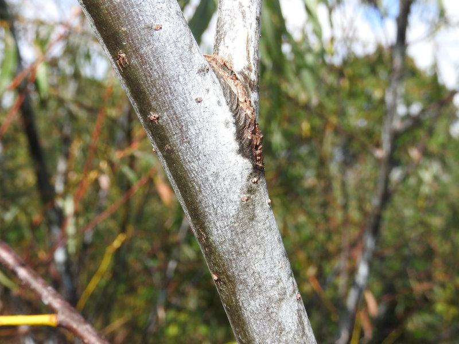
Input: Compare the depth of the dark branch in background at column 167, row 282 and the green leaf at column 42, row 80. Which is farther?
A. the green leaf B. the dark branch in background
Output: B
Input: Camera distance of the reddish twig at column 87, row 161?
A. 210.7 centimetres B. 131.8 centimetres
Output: B
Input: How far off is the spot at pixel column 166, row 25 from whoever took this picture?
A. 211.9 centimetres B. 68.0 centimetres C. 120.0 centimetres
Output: B
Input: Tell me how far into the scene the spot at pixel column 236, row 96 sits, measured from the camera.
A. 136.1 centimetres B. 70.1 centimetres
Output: B
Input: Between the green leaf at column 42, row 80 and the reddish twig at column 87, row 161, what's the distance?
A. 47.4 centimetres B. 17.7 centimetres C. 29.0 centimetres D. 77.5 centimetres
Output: B
